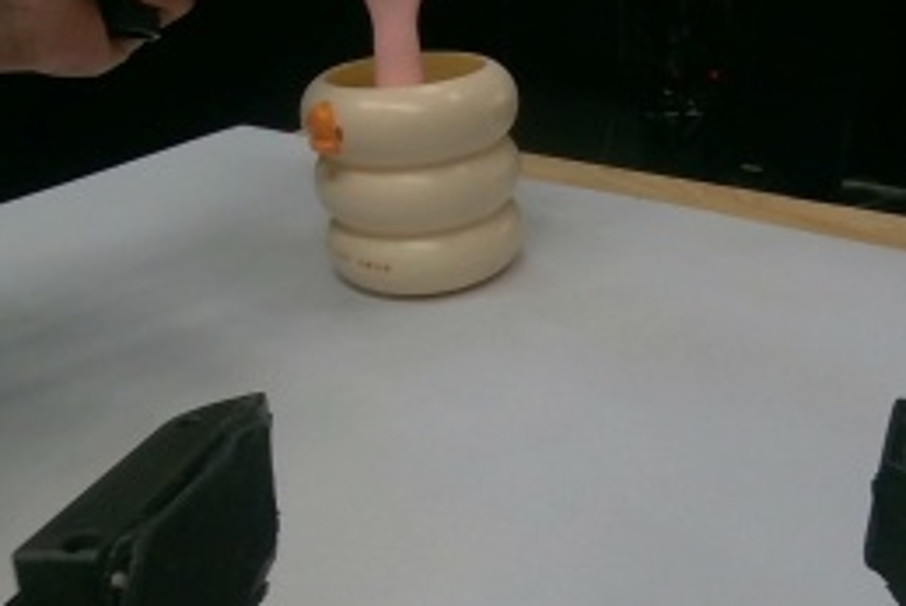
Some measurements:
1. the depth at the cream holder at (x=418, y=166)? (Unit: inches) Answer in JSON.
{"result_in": 13.3}
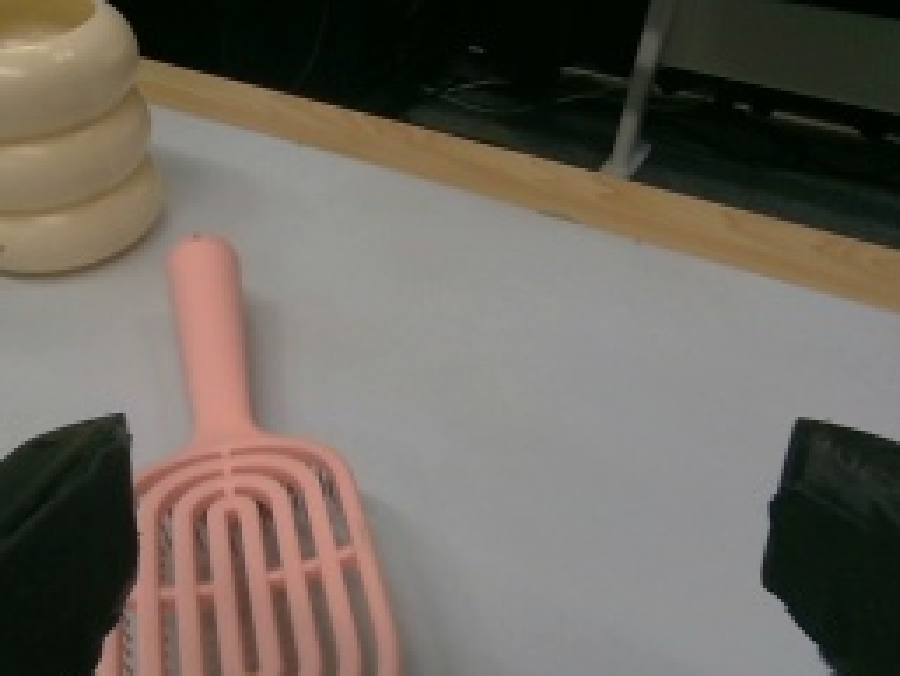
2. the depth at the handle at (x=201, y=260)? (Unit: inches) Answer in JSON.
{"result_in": 11.8}
